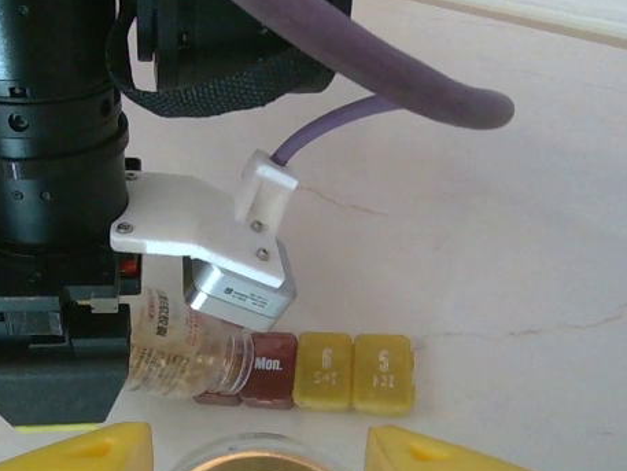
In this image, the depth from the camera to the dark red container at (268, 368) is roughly two hundred eighty-two millimetres.
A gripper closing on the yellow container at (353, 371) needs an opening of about thirty-three millimetres.
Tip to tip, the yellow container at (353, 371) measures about fifty-seven millimetres.
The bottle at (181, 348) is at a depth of two hundred fifty millimetres.
